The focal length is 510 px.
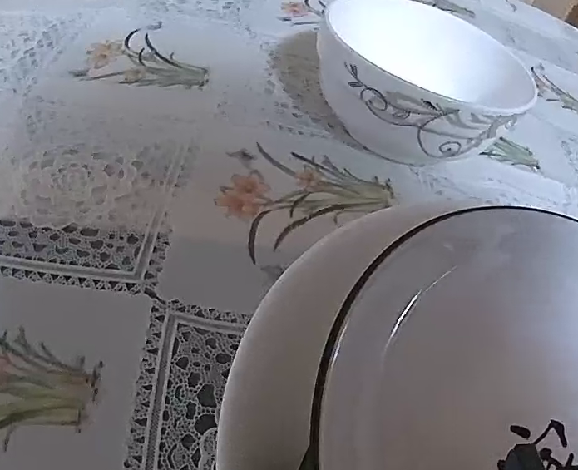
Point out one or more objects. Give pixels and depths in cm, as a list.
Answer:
- white plate (269, 343): 12.4 cm
- black-rimmed plate (542, 393): 14.6 cm

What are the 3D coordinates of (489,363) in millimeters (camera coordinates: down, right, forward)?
(39, 61, 144)

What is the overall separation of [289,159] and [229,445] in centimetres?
15.4

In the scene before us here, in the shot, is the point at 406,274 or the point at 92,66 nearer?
the point at 406,274

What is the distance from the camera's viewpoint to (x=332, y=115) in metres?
0.268

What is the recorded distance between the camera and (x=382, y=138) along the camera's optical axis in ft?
0.761

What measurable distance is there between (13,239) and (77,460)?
0.293 feet

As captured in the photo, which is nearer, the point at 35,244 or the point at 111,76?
the point at 35,244

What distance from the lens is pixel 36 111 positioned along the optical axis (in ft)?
0.752

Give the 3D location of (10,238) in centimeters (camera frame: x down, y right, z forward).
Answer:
(-0.3, -10.9, 17.8)

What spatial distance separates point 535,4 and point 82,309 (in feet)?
2.428

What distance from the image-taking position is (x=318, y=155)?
241mm

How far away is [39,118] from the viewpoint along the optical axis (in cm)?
22.6

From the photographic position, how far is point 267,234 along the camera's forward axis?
20.2cm

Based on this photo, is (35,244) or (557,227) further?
(35,244)

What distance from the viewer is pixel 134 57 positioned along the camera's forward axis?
273 mm

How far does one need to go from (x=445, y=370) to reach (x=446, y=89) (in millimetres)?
198

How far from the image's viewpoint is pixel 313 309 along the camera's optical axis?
13.5 centimetres
